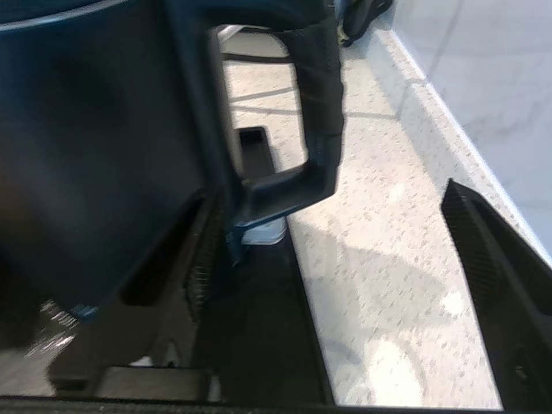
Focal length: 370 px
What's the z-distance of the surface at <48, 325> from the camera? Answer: About 23.2 cm
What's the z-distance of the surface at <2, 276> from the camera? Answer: About 23.4 cm
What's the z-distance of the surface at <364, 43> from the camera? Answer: About 42.1 cm
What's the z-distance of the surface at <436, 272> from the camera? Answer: About 26.2 cm
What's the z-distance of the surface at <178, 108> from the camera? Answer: About 14.9 cm
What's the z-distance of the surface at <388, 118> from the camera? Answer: About 36.4 cm
